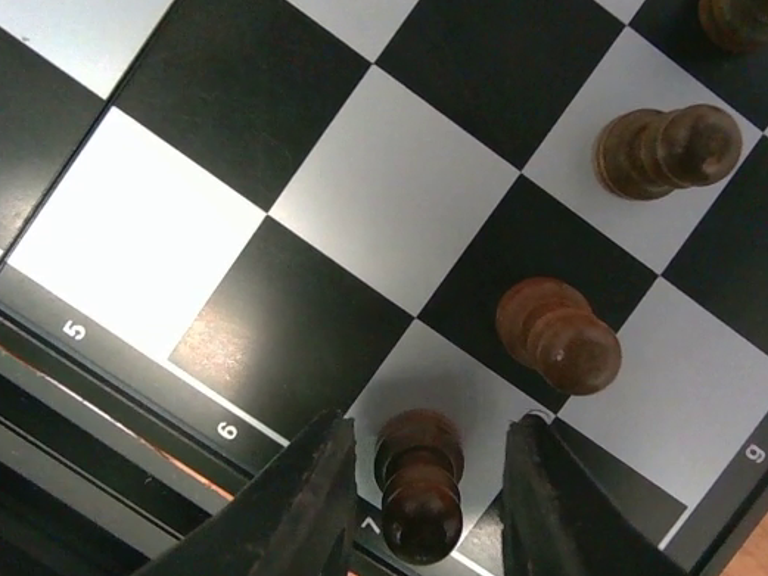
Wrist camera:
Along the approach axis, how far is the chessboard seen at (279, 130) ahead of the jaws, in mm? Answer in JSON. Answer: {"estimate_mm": 26}
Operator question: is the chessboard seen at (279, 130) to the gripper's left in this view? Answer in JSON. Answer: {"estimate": true}
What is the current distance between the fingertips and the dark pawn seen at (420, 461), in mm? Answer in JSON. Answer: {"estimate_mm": 3}
